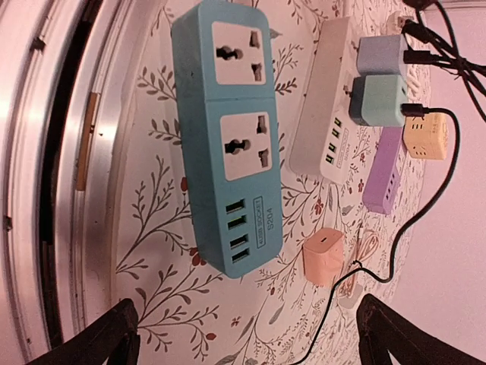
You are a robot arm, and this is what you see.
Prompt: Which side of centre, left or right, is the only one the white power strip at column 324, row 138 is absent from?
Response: left

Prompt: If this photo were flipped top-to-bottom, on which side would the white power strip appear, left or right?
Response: right

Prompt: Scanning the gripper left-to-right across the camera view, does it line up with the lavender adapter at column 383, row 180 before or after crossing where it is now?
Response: after

